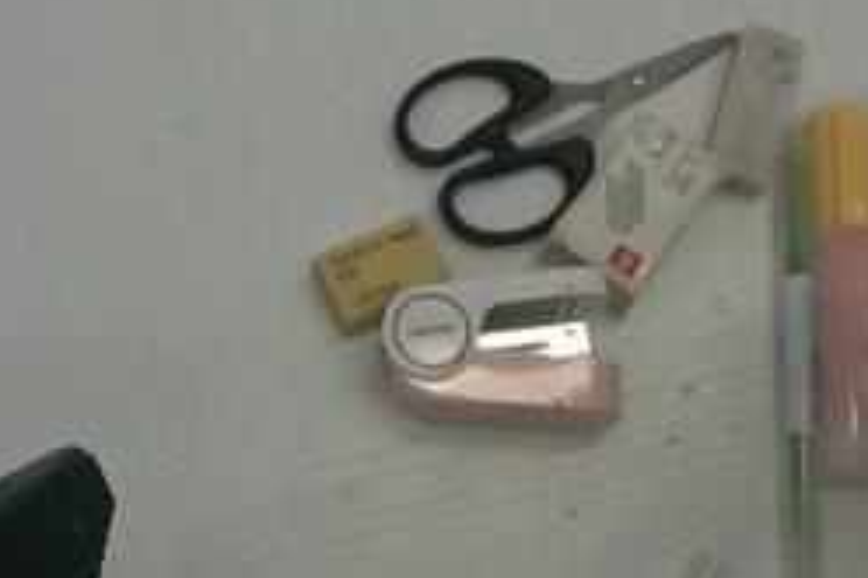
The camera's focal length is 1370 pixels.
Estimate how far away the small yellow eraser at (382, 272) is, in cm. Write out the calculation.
Real size: about 3.3 cm
Edge pixels: (328, 300), (434, 247)
Apparent size = sqrt((434 - 328)^2 + (300 - 247)^2) = 119 px
Depth = focal length * real size / apparent size = 1370 * 3.3 / 119 = 38.0 cm
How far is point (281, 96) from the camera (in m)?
0.400
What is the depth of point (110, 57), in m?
0.394
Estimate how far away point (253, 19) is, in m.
0.407
